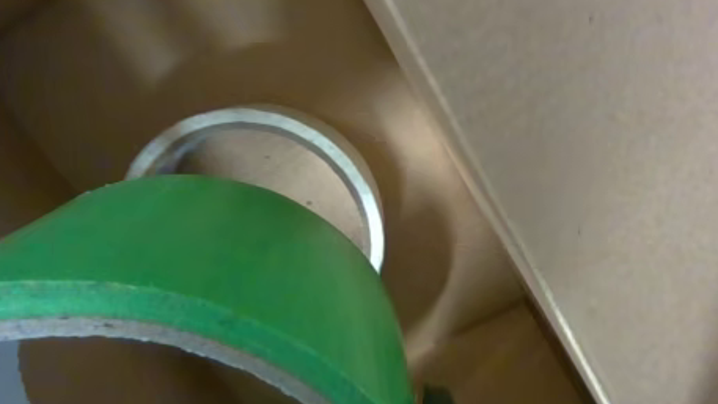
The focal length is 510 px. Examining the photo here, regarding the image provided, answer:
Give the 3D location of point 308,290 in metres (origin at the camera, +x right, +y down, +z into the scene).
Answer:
(-0.007, 0.013, 0.074)

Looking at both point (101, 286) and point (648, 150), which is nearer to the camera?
point (101, 286)

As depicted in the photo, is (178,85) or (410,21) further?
(178,85)

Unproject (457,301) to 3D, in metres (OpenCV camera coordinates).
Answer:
(0.040, 0.040, 0.201)

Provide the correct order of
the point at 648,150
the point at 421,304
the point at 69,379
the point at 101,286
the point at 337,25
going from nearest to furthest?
the point at 101,286
the point at 648,150
the point at 69,379
the point at 337,25
the point at 421,304

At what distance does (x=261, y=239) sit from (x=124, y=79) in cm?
13.8

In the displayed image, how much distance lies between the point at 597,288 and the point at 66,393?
0.149m

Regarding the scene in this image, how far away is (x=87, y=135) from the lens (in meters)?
0.196

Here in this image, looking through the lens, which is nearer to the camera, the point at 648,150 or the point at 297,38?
the point at 648,150

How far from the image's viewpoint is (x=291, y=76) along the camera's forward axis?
185mm

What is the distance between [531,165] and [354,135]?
105 millimetres

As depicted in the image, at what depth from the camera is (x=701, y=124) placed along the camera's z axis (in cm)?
10.7

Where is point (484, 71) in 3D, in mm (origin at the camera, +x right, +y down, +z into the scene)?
(21, -22, 86)

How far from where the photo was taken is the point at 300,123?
171mm

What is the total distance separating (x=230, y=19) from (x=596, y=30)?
0.128 metres

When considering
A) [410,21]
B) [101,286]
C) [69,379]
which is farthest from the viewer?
[69,379]

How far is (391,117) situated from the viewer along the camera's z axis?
18.6 centimetres

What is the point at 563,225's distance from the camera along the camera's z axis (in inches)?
3.67

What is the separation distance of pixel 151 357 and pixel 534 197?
156 millimetres

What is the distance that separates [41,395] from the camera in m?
0.146

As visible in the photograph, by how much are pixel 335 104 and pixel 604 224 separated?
112 mm

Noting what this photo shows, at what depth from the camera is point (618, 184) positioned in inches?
3.88

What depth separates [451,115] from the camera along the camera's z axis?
0.084 m
